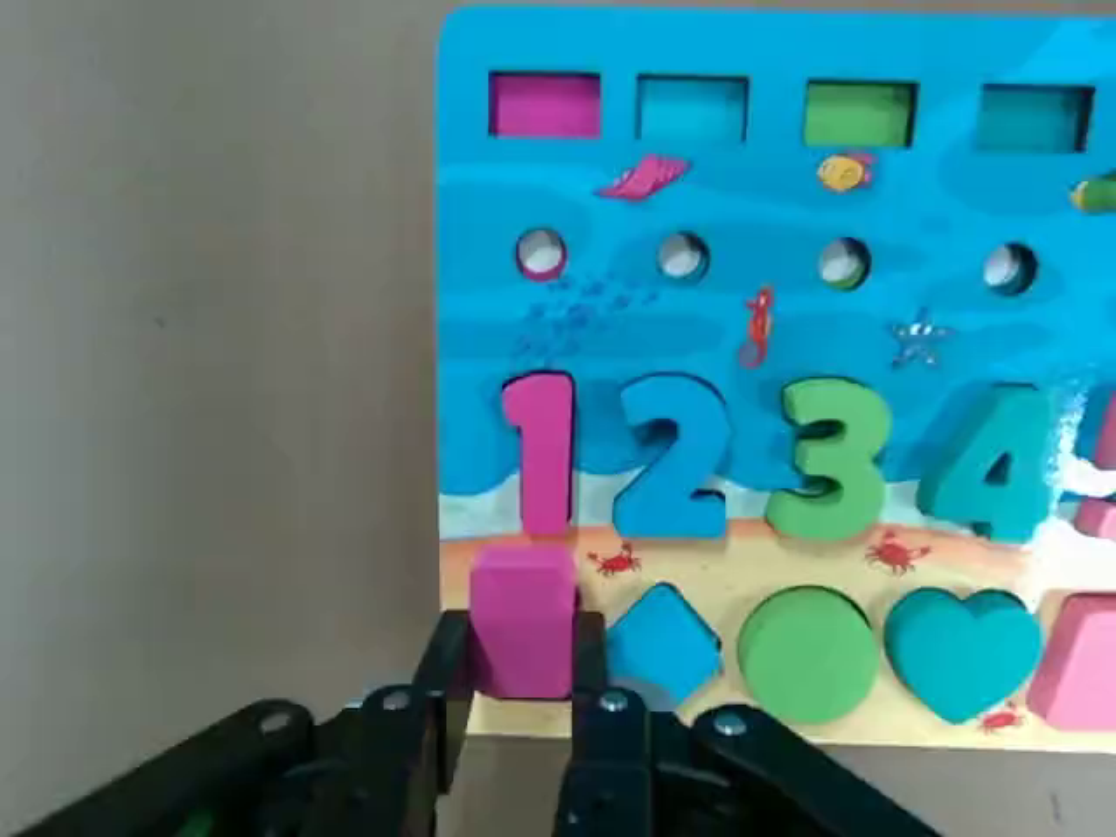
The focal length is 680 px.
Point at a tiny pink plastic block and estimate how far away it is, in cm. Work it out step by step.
Location: (520, 585)
Endpoints: (523, 546), (523, 698)
Span in the image = 698 − 546 = 152 px
Physical span ≈ 3.4 cm
Depth = focal length × physical span / span in the image = 680 × 3.4 / 152 = 15.2 cm
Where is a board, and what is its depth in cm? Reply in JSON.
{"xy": [776, 292], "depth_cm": 15.7}
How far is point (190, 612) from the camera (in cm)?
17.9
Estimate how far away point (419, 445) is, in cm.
17.0
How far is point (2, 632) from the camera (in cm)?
18.1
